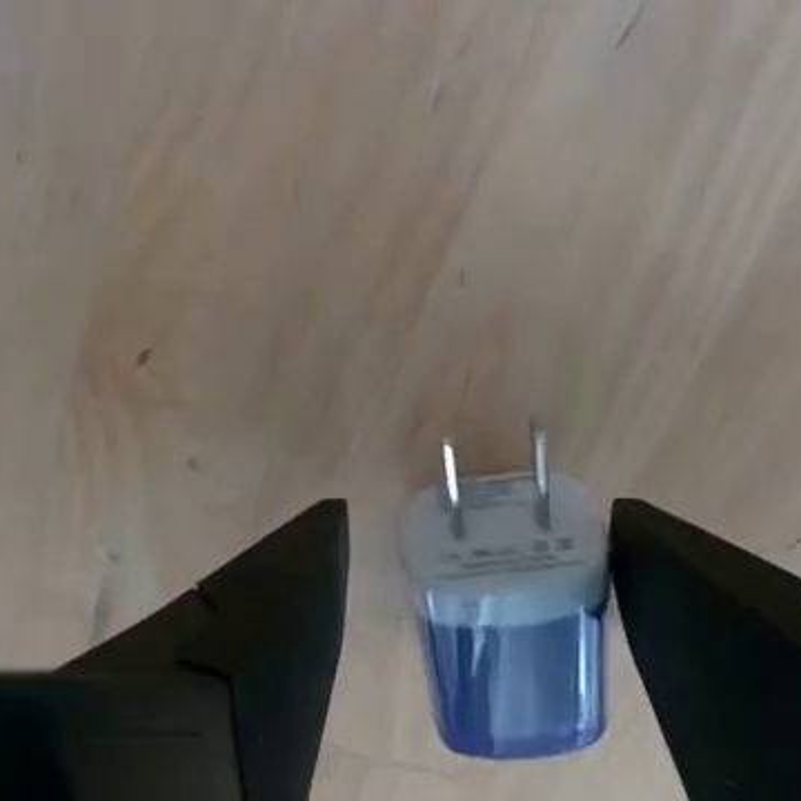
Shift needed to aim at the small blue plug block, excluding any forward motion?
right 0.4 cm / down 0.5 cm

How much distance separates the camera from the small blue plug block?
9.9 cm

